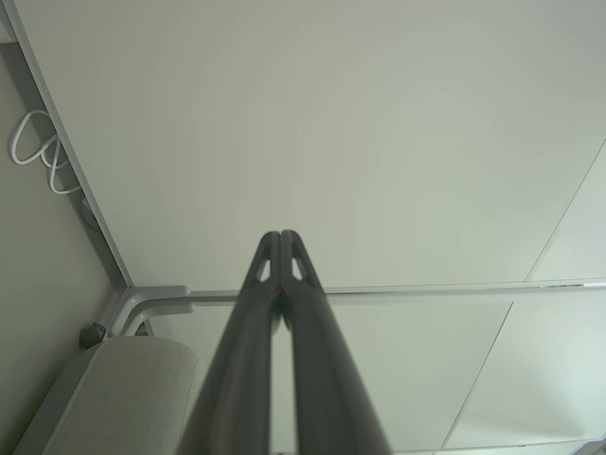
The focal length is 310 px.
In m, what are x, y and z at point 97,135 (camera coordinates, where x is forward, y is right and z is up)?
(0.628, -0.438, 0.197)

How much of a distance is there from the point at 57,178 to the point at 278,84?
56.9 centimetres

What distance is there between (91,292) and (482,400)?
4.894 ft

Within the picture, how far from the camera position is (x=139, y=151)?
0.656m

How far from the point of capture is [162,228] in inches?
30.71

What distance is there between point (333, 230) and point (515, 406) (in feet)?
4.047

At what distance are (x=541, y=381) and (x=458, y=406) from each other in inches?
12.91

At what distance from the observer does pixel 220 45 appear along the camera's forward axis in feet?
1.789

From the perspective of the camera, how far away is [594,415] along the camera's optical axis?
4.613 ft

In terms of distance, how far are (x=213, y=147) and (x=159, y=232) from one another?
28.8 cm

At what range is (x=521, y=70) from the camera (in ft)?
1.958

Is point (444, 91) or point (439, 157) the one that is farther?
point (439, 157)

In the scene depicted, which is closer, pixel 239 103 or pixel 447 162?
pixel 239 103

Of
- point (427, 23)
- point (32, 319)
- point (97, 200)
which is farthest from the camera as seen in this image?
point (97, 200)

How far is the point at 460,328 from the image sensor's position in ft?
3.383

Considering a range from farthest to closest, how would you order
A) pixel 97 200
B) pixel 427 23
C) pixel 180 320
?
pixel 180 320 → pixel 97 200 → pixel 427 23

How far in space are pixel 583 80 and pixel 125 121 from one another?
0.940m

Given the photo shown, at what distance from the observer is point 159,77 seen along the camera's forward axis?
0.571m

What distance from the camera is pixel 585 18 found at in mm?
544

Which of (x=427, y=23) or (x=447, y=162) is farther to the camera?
(x=447, y=162)

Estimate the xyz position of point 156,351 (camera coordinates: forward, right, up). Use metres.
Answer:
(0.670, -0.320, -0.273)

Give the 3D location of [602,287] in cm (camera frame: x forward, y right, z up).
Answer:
(92.5, 89.6, -18.1)

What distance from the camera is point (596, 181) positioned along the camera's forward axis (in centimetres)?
74.7
